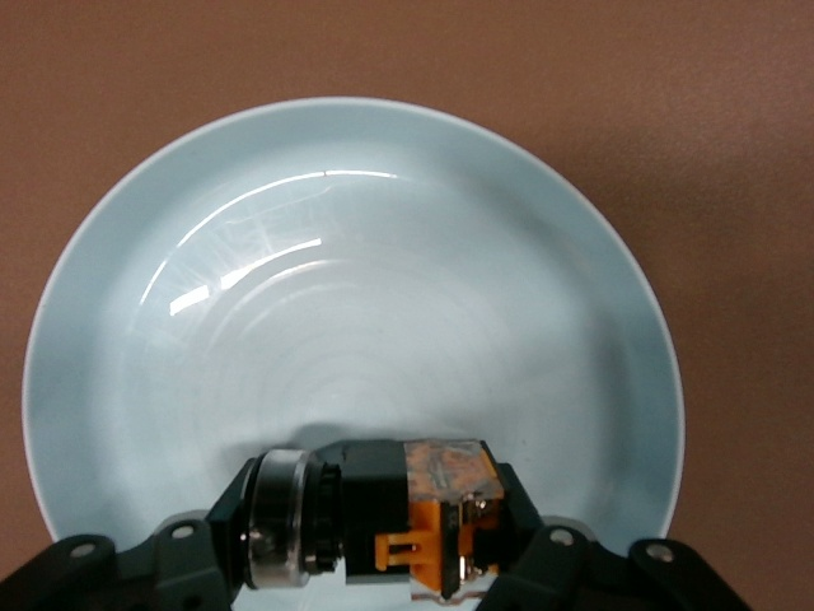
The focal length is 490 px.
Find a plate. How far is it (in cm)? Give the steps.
Position in the image: (318, 273)
Endpoints: (36, 320), (666, 327)
Size in the image = sqrt((666 - 36)^2 + (327 - 320)^2) = 630 px
Real size ≈ 17.1 cm
Distance from the camera = focal length * real size / size in the image = 490 * 17.1 / 630 = 13.3 cm
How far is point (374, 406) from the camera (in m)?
0.149
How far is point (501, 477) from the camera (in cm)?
12.8
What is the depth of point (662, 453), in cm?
13.4
